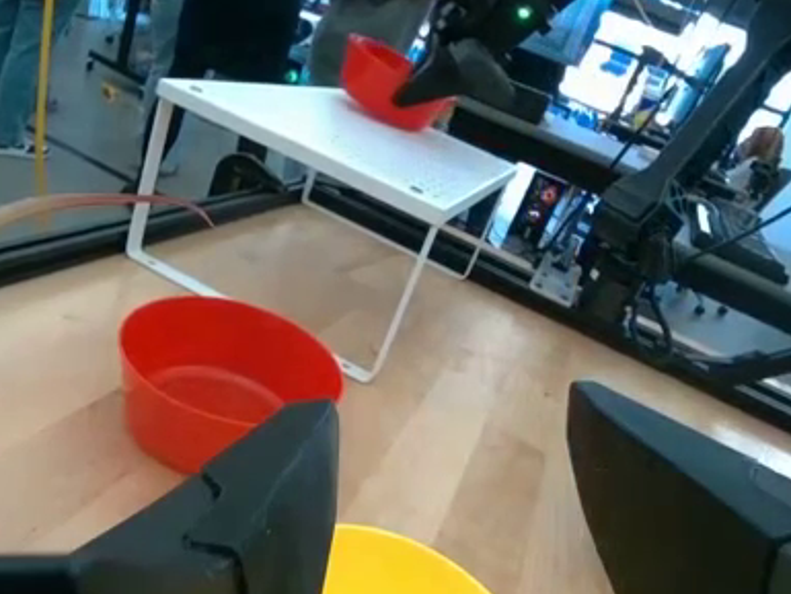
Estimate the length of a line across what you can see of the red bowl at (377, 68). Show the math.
Real size ≈ 5.9 cm
Edges: (365, 110), (408, 61)
Size in pixels = √((408 − 365)² + (110 − 61)²) = 65 px
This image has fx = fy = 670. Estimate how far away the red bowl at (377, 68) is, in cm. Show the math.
Depth = focal length × real size / size in pixels = 670 × 5.9 / 65 = 60.8 cm
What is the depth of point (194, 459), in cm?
31.4
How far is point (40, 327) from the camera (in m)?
0.39
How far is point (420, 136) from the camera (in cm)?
62.4
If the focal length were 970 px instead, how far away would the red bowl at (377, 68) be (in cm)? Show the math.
Depth = focal length × real size / size in pixels = 970 × 5.9 / 65 = 88.0 cm
